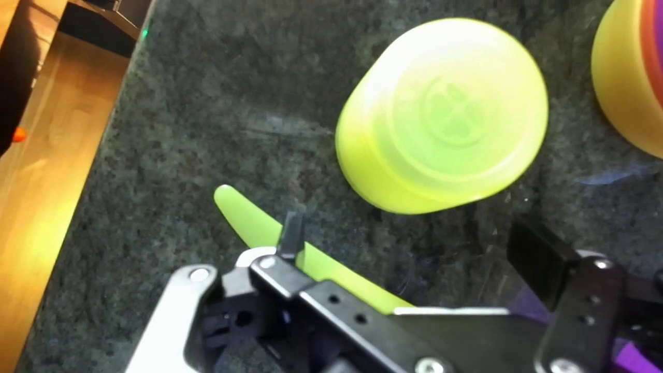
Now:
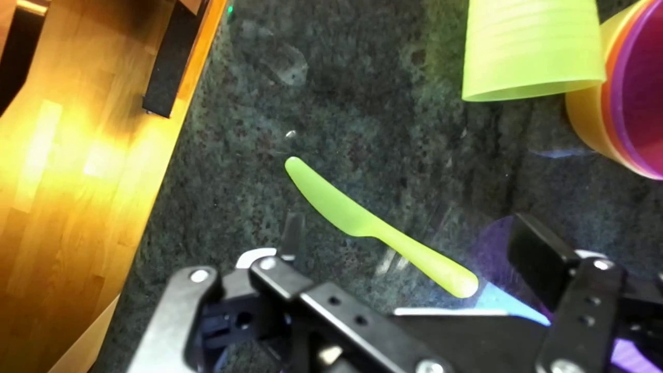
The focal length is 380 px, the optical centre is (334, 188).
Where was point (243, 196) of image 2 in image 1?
[161, 240]
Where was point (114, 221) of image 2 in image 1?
hidden
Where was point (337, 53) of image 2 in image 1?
[276, 53]
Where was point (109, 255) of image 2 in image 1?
hidden
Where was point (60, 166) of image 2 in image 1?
hidden
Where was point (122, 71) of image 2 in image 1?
hidden
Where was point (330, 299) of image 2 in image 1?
on the gripper
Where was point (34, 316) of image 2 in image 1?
out of view
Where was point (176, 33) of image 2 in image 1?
hidden
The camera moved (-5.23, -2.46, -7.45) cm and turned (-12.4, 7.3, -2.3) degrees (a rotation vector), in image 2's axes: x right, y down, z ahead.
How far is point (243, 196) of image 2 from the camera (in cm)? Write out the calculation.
In image 1: (161, 240)
Lens distortion: small
With the camera's turn undone = (161, 240) rotated by (12.4, -7.3, 2.3) degrees = (99, 150)
Parallax in x = 99 - 243 = -144 px
Pixels from centre = 99 - 334 = -235 px
Depth = (focal length · move right - pixels from centre · move ahead) / parallax = (380 · (-5.23) - (-235) · (-7.45)) / (-144) = (-1987.4 - 1750.75) / (-144) = -3738.15 / (-144) = 26.0 cm
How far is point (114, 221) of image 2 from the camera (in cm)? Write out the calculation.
In image 1: hidden, so can't triangulate
Estimated depth ≈ 117.1 cm
